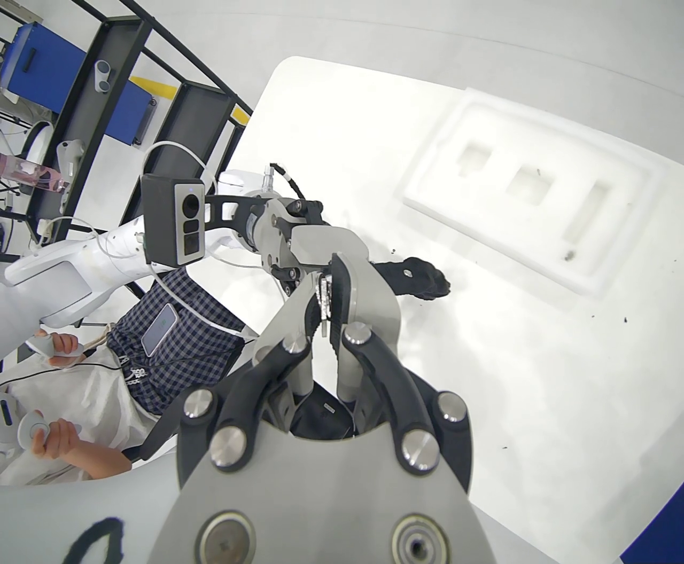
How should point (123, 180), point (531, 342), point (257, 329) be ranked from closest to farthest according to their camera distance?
1. point (531, 342)
2. point (257, 329)
3. point (123, 180)

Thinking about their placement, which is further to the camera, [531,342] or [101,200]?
[101,200]

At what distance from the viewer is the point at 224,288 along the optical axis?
2.009 ft

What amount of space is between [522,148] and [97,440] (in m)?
1.114

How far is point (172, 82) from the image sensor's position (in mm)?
1751

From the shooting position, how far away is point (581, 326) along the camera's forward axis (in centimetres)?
35.4

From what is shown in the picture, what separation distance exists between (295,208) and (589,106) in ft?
4.424

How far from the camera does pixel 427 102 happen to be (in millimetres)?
460

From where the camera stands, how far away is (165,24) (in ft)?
6.842

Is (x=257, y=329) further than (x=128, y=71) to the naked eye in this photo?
No

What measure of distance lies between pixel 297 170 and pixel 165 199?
0.417 meters

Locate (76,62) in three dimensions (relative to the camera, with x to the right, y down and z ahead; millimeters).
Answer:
(-1465, -1209, 1278)

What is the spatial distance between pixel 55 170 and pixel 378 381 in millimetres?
1220

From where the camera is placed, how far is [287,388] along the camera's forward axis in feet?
0.267

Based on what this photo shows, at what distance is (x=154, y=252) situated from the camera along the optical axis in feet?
0.659

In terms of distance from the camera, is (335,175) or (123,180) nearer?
(335,175)

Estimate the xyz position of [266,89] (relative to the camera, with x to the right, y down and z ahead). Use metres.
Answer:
(-0.168, -0.456, 0.617)

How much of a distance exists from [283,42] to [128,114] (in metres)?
1.154

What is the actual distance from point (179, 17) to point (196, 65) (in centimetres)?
217.4

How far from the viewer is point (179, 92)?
3.506 feet

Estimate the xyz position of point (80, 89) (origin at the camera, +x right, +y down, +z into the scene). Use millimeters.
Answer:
(-872, -637, 793)

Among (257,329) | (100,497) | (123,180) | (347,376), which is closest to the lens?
(347,376)

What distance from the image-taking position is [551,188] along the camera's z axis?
35.7 centimetres
